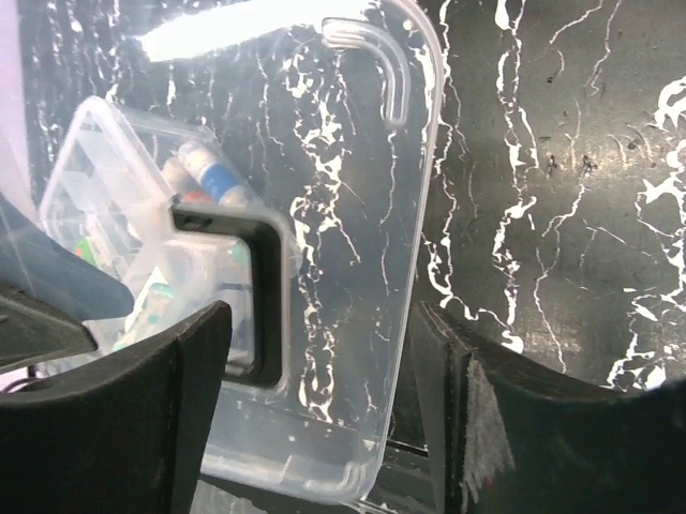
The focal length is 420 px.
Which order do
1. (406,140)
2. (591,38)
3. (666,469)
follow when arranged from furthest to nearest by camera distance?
(406,140) > (591,38) > (666,469)

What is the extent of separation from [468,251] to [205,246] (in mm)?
191

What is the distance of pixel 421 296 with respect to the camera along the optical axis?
341 millimetres

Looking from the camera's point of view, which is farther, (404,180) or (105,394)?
(404,180)

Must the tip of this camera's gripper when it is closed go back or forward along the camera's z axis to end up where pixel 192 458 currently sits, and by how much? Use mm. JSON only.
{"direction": "back", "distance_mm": 42}

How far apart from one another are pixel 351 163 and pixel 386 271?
0.324 feet

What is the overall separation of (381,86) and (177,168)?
23.2 cm

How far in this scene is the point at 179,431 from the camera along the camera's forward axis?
0.097m

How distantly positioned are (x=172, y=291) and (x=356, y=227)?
158mm

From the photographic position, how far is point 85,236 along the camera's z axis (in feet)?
1.222

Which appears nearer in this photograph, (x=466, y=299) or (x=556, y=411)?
(x=556, y=411)

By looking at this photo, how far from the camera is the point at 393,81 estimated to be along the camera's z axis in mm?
339

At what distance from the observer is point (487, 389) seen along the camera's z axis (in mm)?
76

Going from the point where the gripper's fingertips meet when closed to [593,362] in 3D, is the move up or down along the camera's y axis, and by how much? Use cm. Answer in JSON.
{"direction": "down", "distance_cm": 5.1}

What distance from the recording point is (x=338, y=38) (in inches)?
14.31

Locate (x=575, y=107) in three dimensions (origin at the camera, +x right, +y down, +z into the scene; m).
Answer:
(0.152, -0.101, 0.274)

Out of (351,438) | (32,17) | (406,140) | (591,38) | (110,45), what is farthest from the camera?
(32,17)

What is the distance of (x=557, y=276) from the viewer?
28.7 centimetres

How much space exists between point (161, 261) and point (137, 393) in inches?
10.16

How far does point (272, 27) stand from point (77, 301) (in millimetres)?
334

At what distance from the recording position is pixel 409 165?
1.108 ft

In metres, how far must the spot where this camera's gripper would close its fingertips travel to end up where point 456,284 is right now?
0.200

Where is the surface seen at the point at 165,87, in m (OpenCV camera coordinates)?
(-0.209, -0.204, 0.491)

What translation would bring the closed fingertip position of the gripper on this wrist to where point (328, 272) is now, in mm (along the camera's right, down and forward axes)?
(-6, -6, 239)

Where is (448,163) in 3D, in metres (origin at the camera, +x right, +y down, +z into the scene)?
(0.080, -0.075, 0.321)

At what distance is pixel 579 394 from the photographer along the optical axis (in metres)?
0.064

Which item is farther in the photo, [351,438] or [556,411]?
[351,438]
